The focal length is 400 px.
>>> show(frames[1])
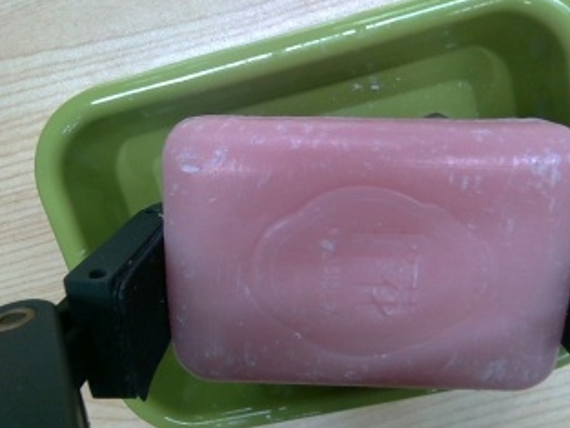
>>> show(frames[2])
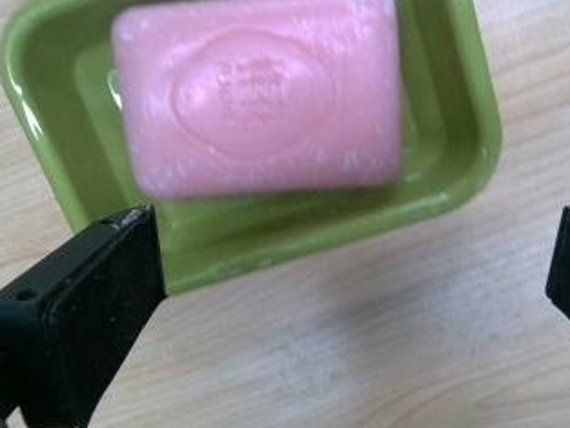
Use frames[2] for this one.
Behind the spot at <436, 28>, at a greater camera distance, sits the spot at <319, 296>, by 5.4 cm.
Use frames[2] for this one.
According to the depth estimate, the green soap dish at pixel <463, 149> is 11.0 cm from the camera.
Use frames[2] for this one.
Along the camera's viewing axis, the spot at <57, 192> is 12.1 cm out.
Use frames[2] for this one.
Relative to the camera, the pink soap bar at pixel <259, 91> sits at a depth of 10.2 cm.
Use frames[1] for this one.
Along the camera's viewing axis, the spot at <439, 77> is 10.4 cm out.
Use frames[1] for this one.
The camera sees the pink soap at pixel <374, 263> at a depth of 6.5 cm.
